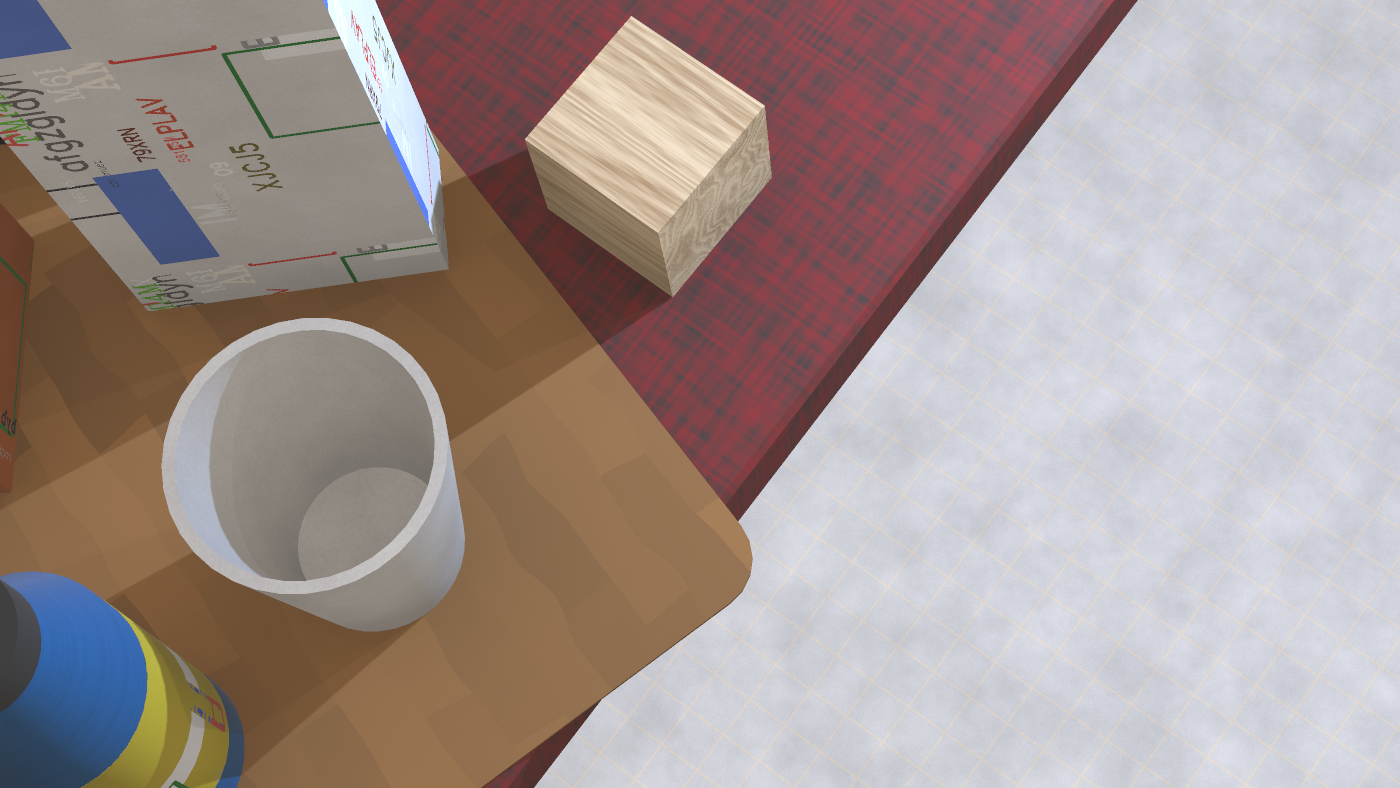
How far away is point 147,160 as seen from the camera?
1.695 ft

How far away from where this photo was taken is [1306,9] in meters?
1.587

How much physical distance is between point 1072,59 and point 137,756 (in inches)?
12.25

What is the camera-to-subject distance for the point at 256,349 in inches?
20.13

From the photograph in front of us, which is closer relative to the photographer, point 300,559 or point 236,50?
point 236,50

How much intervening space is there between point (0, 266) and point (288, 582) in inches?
5.98

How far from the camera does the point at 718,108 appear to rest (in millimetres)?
561

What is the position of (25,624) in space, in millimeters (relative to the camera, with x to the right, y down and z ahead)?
(-133, 45, 437)

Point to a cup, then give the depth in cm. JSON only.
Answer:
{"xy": [319, 473], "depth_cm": 56.9}

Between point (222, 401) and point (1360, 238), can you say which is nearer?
point (222, 401)

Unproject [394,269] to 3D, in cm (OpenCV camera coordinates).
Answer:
(-8.2, -3.3, 59.3)

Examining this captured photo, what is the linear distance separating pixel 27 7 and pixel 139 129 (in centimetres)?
5.8

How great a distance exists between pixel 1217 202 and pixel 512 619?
3.535 ft

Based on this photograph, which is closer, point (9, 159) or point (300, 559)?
point (300, 559)

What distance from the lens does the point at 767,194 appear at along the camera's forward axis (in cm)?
60.0

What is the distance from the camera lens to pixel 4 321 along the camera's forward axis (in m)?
0.585

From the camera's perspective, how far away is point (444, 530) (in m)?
0.522

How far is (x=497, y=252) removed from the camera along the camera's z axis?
23.57 inches
